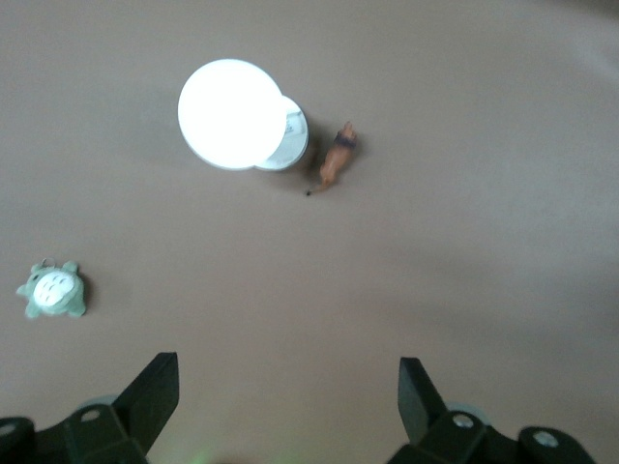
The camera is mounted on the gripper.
the spot at (208, 55) depth estimate: 24.3in
the spot at (543, 446) depth estimate: 3.6in
Distance (the spot at (293, 215), the spot at (543, 446)): 22.2in
